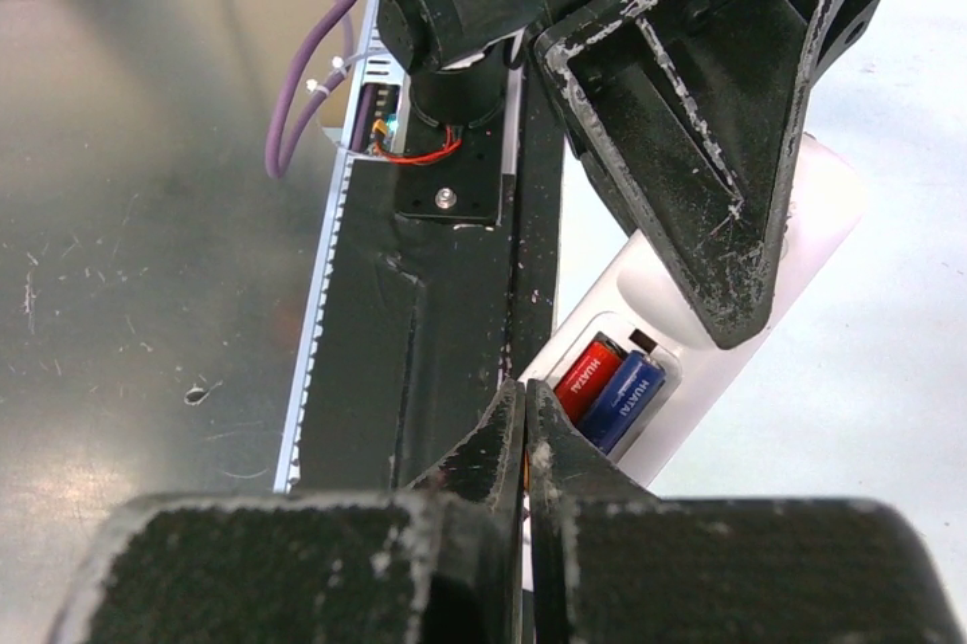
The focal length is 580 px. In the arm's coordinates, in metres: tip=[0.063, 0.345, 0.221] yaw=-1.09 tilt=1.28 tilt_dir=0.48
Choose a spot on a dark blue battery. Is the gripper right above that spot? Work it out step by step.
Dark blue battery: pixel (631, 388)
Where the gripper would land: (520, 489)
Error right in the picture ≈ 0.026 m
Error up in the picture ≈ -0.001 m
Picture right, in the arm's axes = (cos(yaw), sin(yaw)) = (cos(-1.09), sin(-1.09)) = (0.462, -0.887)
Picture up, in the arm's axes = (-sin(yaw), cos(yaw)) = (0.887, 0.462)
Move = error right × picture right + error up × picture up = 0.026 × (0.462, -0.887) + (-0.001) × (0.887, 0.462) = (0.011, -0.024) m
Target = tip + move = (0.063, 0.345) + (0.011, -0.024) = (0.074, 0.321) m
Distance to move = √(0.011² + (-0.024)²) = 0.026 m
Lined up (within 0.02 m)? 0.026 ≥ 0.02, so no
